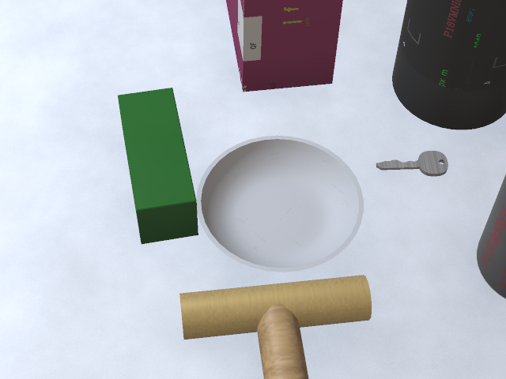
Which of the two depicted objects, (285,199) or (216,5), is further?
(216,5)

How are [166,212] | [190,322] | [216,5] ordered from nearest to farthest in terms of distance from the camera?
[190,322]
[166,212]
[216,5]

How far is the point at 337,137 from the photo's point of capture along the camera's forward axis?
642mm

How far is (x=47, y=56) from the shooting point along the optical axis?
26.86 inches

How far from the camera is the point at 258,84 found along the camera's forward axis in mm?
660

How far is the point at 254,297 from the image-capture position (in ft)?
1.76

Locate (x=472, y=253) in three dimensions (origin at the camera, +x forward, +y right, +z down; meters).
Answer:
(0.588, 0.139, 0.041)

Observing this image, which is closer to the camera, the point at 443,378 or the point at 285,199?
the point at 443,378

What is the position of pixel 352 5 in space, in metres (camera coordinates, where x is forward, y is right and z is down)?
(0.721, 0.077, -0.143)

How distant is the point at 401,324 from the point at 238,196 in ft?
0.44

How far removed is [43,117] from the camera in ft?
2.12

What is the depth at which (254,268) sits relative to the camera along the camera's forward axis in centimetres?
55.4

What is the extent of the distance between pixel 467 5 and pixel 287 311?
0.700ft

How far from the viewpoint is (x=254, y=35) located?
62.1 cm

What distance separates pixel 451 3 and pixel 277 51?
12.7 centimetres

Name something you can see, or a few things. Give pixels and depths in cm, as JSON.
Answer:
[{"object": "block", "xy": [158, 166], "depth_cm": 57.6}, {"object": "bowl", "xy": [280, 204], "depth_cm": 60.3}]

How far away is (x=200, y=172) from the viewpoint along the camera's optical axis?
24.48 inches

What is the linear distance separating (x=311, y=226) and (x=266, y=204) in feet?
0.11
